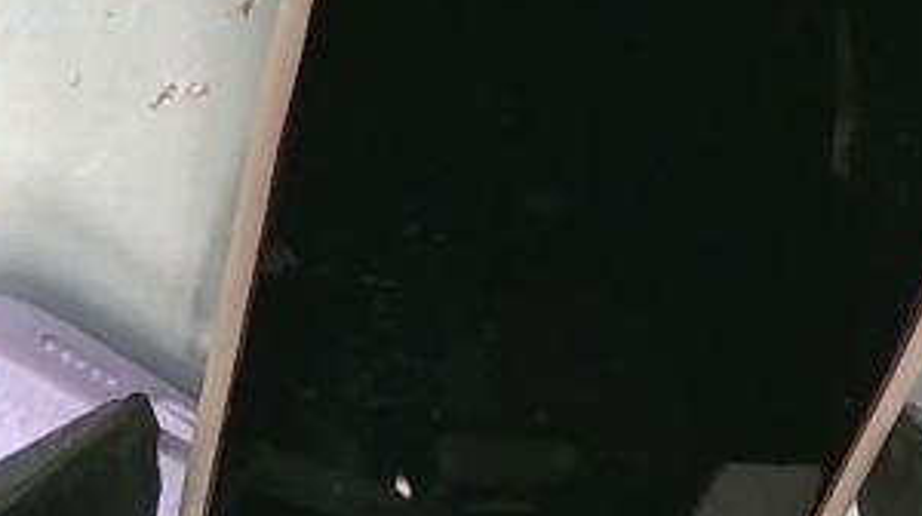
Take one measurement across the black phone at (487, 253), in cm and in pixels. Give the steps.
Actual size ~ 7.6 cm
Endpoints: (247, 181), (909, 380)
Apparent size = sqrt((909 - 247)**2 + (380 - 181)**2) = 691 px
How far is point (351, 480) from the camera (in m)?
0.144
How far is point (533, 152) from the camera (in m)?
0.126
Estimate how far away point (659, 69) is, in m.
0.121
